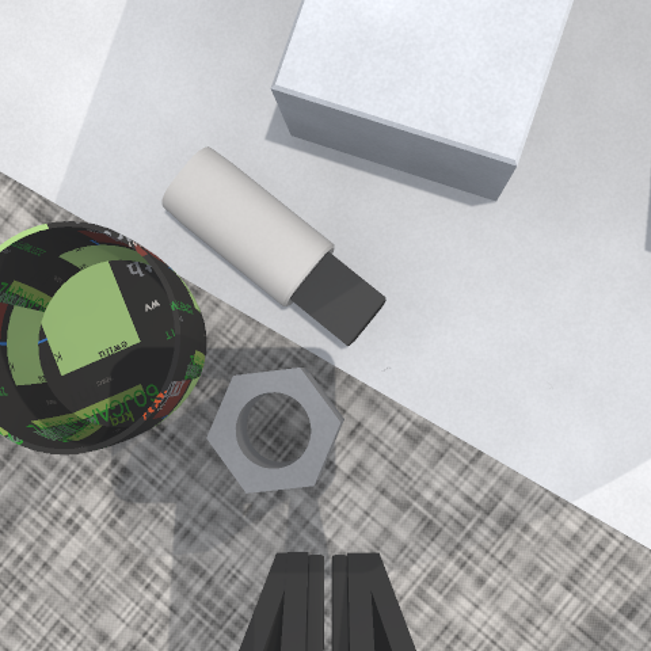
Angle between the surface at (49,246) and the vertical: 2°
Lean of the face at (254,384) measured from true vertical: 90°
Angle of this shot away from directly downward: 6°
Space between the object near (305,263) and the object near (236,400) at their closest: 0.9 centimetres
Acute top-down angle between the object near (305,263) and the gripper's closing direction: 39°
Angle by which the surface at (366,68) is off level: 0°
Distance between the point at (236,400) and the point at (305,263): 3.4 centimetres
